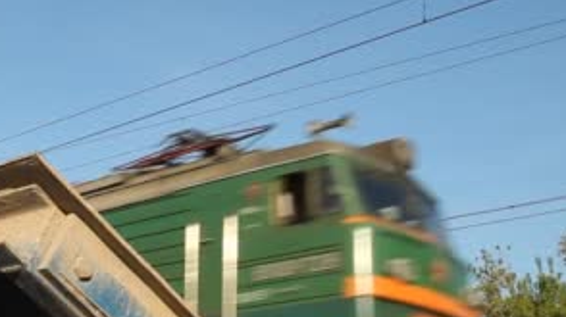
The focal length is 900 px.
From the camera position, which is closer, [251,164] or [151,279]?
[151,279]

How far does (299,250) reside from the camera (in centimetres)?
917

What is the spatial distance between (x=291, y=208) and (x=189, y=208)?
4.30 feet

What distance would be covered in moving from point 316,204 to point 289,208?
1.07 ft

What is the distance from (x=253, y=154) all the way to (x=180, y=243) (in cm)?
129

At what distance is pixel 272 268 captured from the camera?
930 centimetres

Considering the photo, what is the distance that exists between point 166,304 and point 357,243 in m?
5.58

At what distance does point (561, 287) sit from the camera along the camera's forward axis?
1699 inches

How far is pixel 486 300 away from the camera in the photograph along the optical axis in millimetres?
43822

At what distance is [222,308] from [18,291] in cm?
623

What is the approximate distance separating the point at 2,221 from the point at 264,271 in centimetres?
624

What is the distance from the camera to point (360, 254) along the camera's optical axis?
29.2 feet

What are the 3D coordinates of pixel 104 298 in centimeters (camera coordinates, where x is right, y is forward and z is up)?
(-65, 324, -52)

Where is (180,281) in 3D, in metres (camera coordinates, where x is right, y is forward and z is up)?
(-1.13, 9.74, -1.35)

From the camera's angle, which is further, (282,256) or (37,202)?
(282,256)

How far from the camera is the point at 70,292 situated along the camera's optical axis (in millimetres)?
3108

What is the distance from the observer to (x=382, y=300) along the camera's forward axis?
29.0 feet

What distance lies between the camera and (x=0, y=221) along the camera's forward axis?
3.24 meters

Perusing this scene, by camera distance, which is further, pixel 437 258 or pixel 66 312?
pixel 437 258

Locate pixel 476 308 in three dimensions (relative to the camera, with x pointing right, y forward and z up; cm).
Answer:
(233, 1112, -182)

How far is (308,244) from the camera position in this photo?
30.0ft
